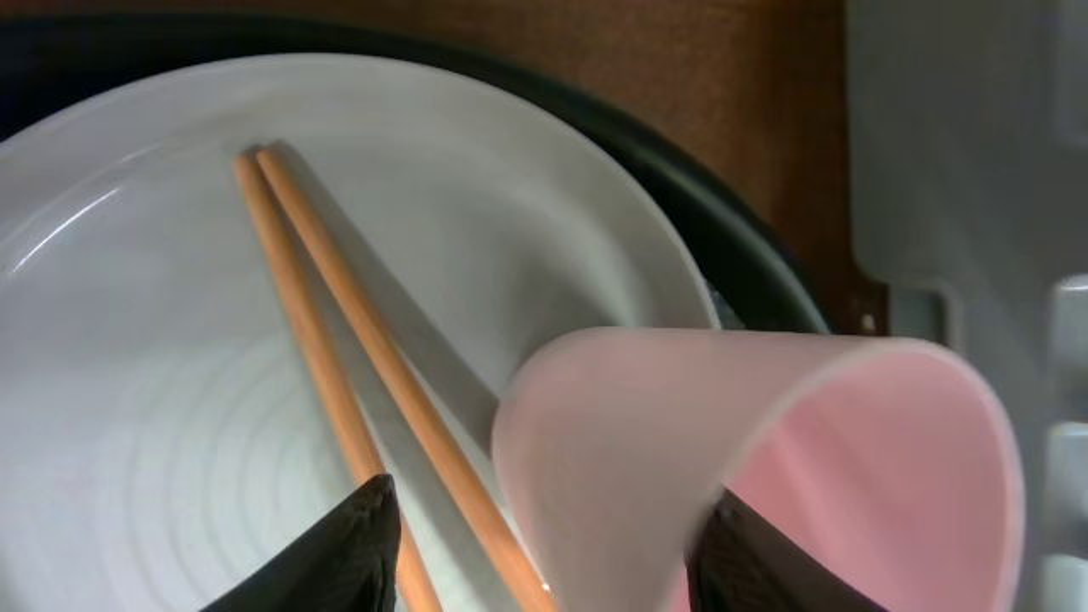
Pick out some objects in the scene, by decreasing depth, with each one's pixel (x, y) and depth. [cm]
- wooden chopstick: [463, 483], 13.4 cm
- wooden chopstick: [327, 369], 12.6 cm
- white plate: [165, 434], 12.0 cm
- black round tray: [48, 65], 9.5 cm

